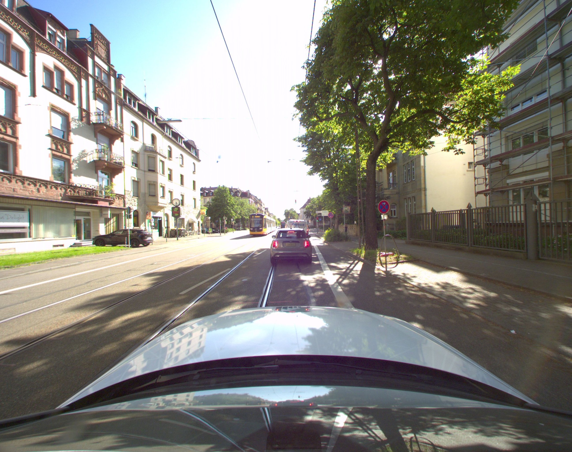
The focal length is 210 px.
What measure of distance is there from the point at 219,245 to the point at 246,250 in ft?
21.1

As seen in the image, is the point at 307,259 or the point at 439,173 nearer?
the point at 307,259

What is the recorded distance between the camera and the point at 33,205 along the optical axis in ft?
48.9

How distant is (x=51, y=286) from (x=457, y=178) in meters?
30.1

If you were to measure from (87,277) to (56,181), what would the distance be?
15.5 meters

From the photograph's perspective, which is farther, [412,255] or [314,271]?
[412,255]

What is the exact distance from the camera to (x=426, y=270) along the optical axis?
23.4ft

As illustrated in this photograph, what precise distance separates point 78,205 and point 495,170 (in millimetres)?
32106

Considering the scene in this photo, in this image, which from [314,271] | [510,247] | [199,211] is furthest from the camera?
[199,211]

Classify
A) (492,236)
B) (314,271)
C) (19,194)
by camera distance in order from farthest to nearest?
(19,194)
(492,236)
(314,271)

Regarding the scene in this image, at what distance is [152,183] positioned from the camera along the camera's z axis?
89.5ft

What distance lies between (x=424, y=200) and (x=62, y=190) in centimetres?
3249

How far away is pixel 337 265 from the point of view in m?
8.32

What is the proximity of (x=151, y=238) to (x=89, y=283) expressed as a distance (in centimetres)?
1415

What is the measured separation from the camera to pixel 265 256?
10.7 meters

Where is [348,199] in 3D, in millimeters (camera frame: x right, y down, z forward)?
(6313, -2689, 23054)

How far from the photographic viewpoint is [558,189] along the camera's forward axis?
36.8 ft

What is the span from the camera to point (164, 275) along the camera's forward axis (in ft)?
22.6

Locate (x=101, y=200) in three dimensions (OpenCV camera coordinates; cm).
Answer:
(-1710, -217, 1944)

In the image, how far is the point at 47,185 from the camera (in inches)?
622

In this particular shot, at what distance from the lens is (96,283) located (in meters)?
6.29

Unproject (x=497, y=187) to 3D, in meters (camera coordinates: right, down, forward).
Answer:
(12.97, -2.31, 13.36)
